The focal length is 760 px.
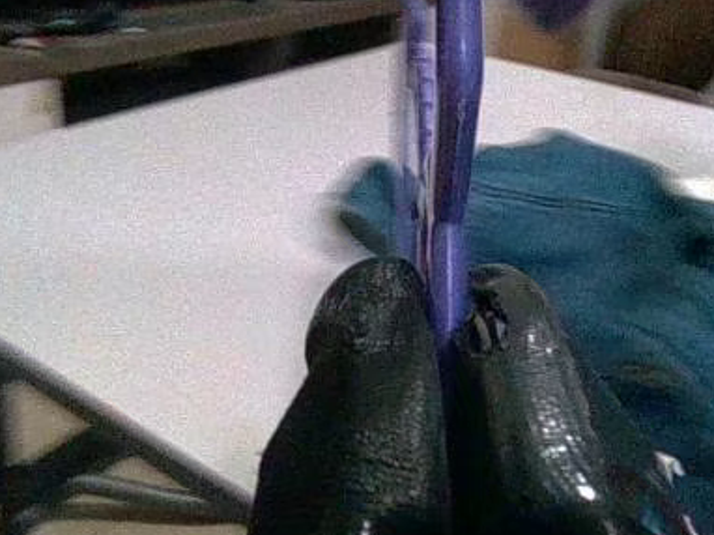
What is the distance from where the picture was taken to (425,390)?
0.225ft

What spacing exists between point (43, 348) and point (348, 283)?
282 mm

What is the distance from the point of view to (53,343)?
0.334 m

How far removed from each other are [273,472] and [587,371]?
0.030 metres

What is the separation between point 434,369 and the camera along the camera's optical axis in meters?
0.073

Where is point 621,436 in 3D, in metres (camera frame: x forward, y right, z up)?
(0.065, 0.023, -0.014)

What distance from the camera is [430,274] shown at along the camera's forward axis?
0.084 metres

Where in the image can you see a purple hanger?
[453,64]

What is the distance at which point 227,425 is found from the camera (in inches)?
11.66

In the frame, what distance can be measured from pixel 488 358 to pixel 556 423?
1.1cm

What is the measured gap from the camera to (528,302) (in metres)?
0.077

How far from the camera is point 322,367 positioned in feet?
0.238

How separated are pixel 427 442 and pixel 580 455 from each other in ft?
0.041

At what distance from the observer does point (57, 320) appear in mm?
349

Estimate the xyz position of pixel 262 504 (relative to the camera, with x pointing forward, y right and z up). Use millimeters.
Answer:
(66, -8, -20)
